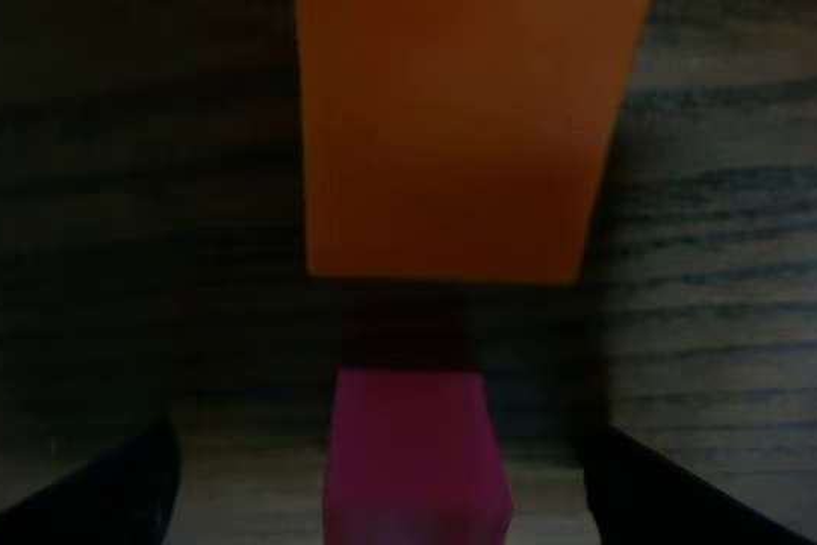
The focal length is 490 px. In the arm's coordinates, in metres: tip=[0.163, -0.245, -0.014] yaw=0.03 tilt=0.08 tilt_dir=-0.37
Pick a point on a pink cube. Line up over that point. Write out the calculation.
Pink cube: pixel (413, 453)
Spot straight below the gripper: (380, 453)
Error right in the image: about 0.005 m
Error up in the image: about 0.022 m
Image right, in the arm's axes = (cos(yaw), sin(yaw)) = (cos(0.03), sin(0.03)) = (1.000, 0.030)
Image up, in the arm's axes = (-sin(yaw), cos(yaw)) = (-0.030, 1.000)
Move = error right * image right + error up * image up = 0.005 * (1.000, 0.030) + 0.022 * (-0.030, 1.000) = (0.004, 0.022) m
Target = tip + move = (0.163, -0.245) + (0.004, 0.022) = (0.167, -0.223) m
Length of the move = sqrt(0.004^2 + 0.022^2) = 0.022 m
Lined up before the move (within 0.02 m)? 0.022 >= 0.02, so no
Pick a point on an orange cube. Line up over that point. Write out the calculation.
Orange cube: pixel (453, 137)
Spot straight below the gripper: (380, 453)
Error right in the image: about 0.007 m
Error up in the image: about 0.068 m
Image right, in the arm's axes = (cos(yaw), sin(yaw)) = (cos(0.03), sin(0.03)) = (1.000, 0.030)
Image up, in the arm's axes = (-sin(yaw), cos(yaw)) = (-0.030, 1.000)
Move = error right * image right + error up * image up = 0.007 * (1.000, 0.030) + 0.068 * (-0.030, 1.000) = (0.005, 0.068) m
Target = tip + move = (0.163, -0.245) + (0.005, 0.068) = (0.168, -0.177) m
Length of the move = sqrt(0.005^2 + 0.068^2) = 0.068 m
Lined up before the move (within 0.02 m)? 0.068 >= 0.02, so no
